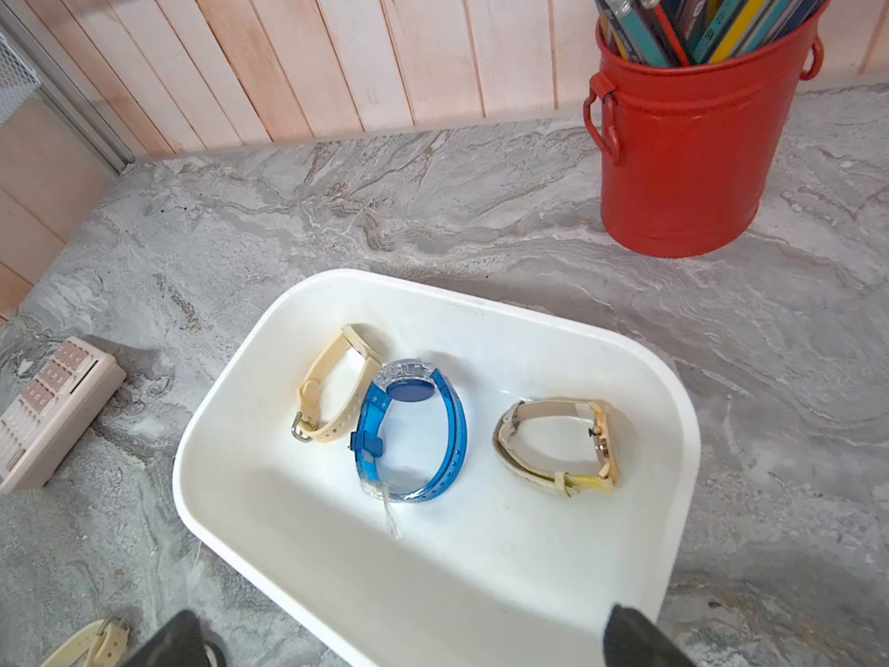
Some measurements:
Given the blue watch seen at (x=406, y=380) and the tan-strapped watch seen at (x=560, y=482), the farther one from the lens is the blue watch.
Side to side, the width of the tan-strapped watch seen at (x=560, y=482) is about six centimetres.
